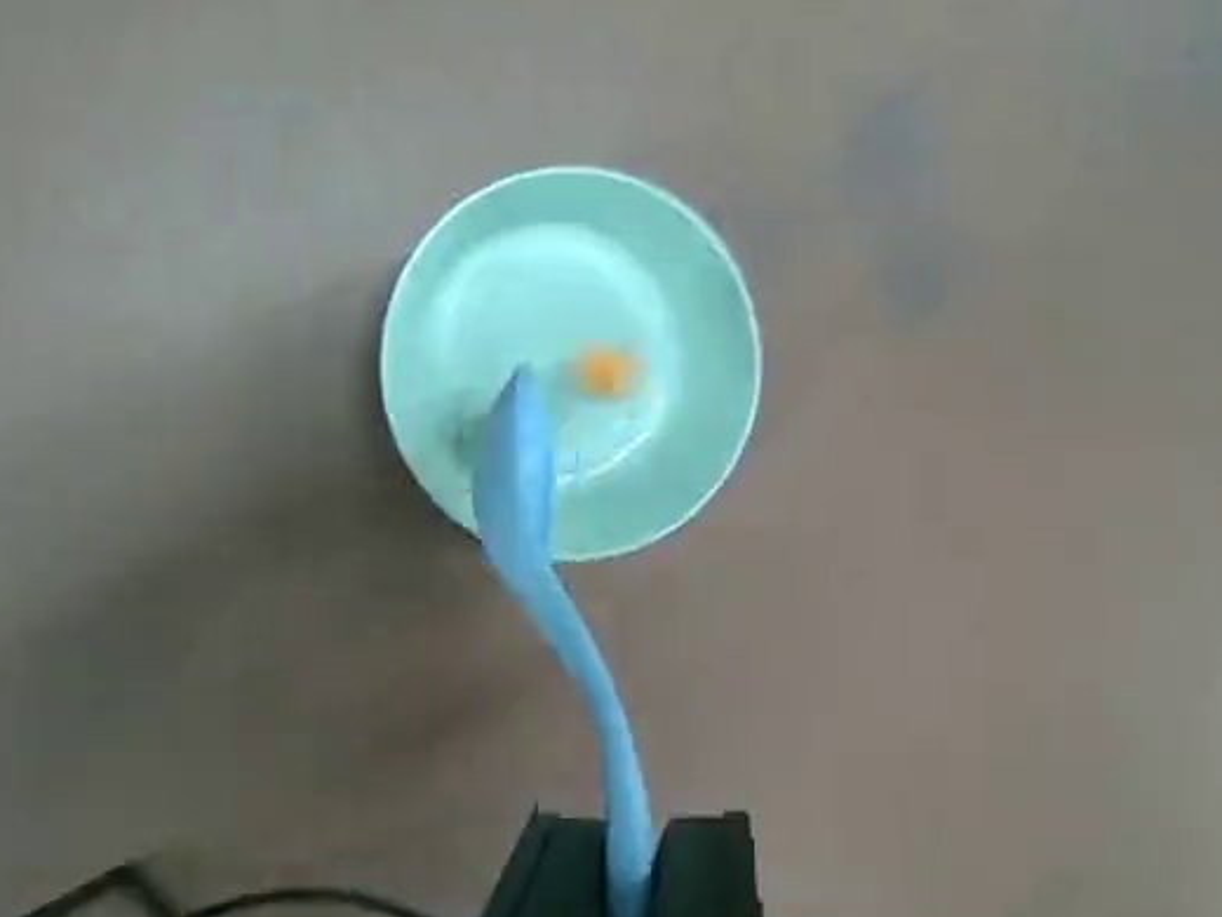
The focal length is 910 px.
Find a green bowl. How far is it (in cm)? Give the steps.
Position in the image: (560, 264)
Endpoints: (390, 301), (752, 418)
Apparent size = sqrt((752 - 390)^2 + (418 - 301)^2) = 380 px
Physical size ≈ 11.9 cm
Distance = focal length * physical size / apparent size = 910 * 11.9 / 380 = 28.5 cm
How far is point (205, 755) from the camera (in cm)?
31.6
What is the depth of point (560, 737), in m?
0.363
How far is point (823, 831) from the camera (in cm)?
42.5
